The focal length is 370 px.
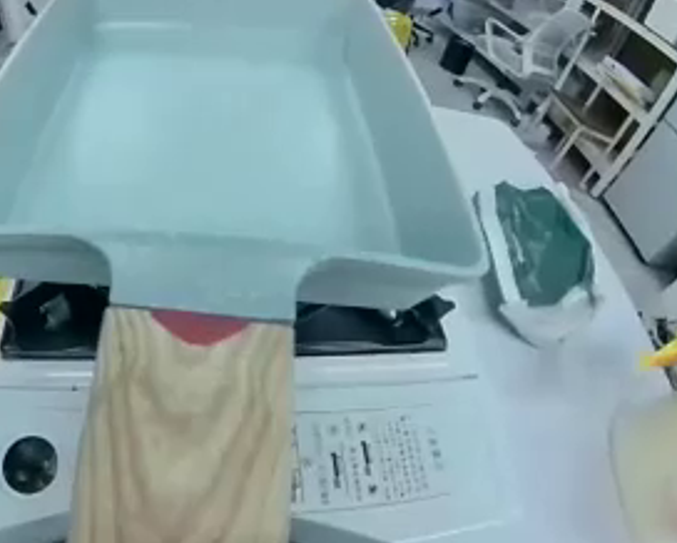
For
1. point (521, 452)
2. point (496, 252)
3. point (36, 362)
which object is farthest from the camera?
point (496, 252)

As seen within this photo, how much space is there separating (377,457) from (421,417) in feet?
0.103

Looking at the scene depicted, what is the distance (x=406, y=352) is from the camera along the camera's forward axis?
0.647 feet

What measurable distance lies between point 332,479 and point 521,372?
0.243 m

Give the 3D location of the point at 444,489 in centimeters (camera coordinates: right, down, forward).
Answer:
(5.3, 9.3, 16.1)

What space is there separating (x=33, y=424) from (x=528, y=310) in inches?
14.15

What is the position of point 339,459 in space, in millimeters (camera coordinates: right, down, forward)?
(4, 77, 151)

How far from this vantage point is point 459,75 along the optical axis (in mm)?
3214

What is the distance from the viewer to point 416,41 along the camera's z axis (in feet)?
11.477

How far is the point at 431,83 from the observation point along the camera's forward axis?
2.920 m

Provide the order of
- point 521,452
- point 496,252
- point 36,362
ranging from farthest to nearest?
point 496,252
point 521,452
point 36,362

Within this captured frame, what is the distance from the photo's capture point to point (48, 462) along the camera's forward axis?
107mm

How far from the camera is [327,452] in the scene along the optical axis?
5.95 inches

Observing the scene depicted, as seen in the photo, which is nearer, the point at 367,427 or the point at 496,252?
the point at 367,427

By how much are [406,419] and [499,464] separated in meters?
0.057

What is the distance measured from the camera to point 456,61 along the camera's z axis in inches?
126.26

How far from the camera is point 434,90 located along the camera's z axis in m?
2.846

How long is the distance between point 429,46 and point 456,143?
3645mm

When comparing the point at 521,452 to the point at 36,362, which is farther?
the point at 521,452

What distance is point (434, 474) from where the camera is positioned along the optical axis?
0.163 metres

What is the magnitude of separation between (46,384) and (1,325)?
43mm

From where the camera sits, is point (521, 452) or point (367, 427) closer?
point (367, 427)

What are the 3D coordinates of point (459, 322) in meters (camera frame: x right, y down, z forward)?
(0.068, 0.027, 0.220)
